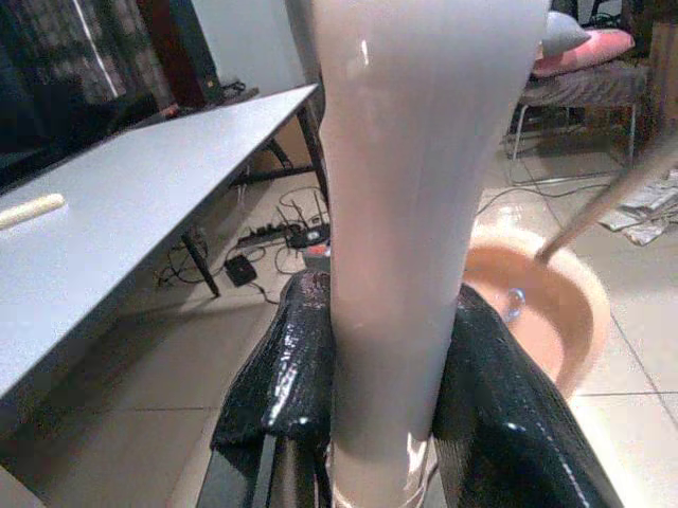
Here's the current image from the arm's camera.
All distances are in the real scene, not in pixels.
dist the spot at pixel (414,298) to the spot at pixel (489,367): 1.5 cm
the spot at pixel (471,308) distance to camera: 7.5 cm
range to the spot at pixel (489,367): 6.2 cm
